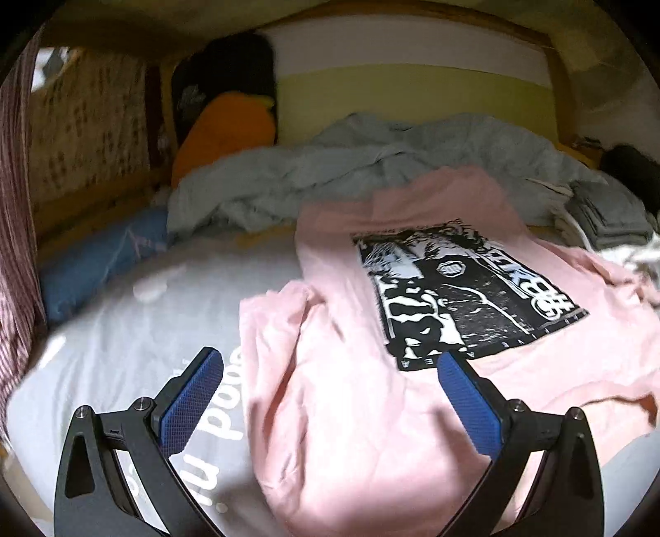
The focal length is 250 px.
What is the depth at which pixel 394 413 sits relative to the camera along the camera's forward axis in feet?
0.445

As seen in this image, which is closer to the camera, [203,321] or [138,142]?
[203,321]

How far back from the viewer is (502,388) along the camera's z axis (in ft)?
0.437

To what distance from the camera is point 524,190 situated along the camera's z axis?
44.6cm

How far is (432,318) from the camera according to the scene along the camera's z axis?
8.87 inches

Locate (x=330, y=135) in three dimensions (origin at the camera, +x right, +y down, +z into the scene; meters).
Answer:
(0.008, -0.538, 0.870)

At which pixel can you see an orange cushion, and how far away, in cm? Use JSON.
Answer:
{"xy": [223, 124], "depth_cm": 80.6}

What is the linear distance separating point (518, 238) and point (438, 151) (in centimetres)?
49.0

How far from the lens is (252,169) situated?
2.162ft

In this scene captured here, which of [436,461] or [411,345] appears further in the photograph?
[411,345]

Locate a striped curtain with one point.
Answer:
(17, 256)

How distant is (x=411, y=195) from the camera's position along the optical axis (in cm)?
52.1

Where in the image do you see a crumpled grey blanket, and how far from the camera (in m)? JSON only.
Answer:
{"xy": [330, 178], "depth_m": 0.629}

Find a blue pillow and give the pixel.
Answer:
(103,256)

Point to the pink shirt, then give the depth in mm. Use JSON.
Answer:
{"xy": [351, 393], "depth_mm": 151}

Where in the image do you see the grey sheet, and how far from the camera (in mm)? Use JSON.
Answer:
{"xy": [124, 339], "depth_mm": 228}

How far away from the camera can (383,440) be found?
0.394ft

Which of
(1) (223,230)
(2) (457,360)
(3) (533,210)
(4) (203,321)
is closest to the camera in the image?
(2) (457,360)

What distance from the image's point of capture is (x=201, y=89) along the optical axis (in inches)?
32.55

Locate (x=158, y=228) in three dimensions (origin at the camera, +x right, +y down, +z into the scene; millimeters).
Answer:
(-462, -127, 567)

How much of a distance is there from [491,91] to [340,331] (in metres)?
1.271

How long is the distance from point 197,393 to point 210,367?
0.016m

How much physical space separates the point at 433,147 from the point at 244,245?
2.305 ft
